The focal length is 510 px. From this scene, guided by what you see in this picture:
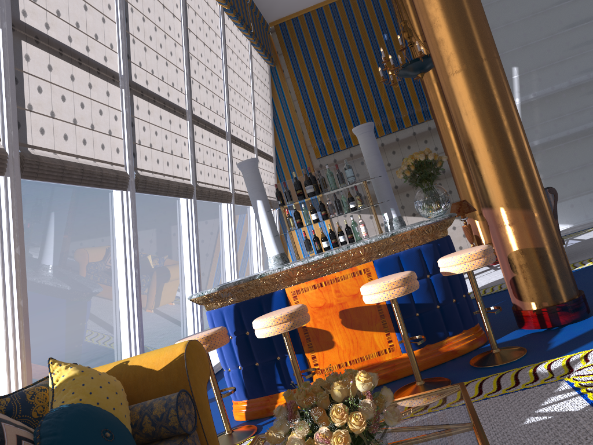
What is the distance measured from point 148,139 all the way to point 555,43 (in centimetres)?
808

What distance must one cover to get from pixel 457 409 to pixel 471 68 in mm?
2550

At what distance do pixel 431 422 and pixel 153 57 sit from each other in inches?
176

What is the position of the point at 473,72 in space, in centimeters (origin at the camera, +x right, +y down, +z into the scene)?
(128, -120, 398)

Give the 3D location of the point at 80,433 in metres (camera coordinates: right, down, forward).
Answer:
(-0.88, 0.80, 2.00)

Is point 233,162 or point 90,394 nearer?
point 90,394

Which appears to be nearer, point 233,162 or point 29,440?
point 29,440

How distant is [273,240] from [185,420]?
2.81 m

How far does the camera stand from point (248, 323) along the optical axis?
3953 millimetres

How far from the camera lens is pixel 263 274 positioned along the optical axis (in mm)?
3865

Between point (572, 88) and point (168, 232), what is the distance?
70.5 ft

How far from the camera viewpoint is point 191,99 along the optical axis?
21.2 ft

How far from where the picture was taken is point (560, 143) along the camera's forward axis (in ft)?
31.6

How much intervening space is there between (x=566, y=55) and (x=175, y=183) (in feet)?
25.9

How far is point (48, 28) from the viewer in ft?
12.5

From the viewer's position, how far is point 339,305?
3.89 meters

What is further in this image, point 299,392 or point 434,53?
point 434,53

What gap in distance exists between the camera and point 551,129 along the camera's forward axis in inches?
381

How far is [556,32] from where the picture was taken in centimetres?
964

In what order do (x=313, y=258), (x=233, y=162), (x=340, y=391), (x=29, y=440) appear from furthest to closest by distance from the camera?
(x=233, y=162) > (x=313, y=258) > (x=29, y=440) > (x=340, y=391)

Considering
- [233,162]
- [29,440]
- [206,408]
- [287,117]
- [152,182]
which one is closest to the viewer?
[29,440]

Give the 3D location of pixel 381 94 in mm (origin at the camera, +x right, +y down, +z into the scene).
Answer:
(1476, -2646, 10208)

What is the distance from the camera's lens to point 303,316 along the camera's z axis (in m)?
3.41
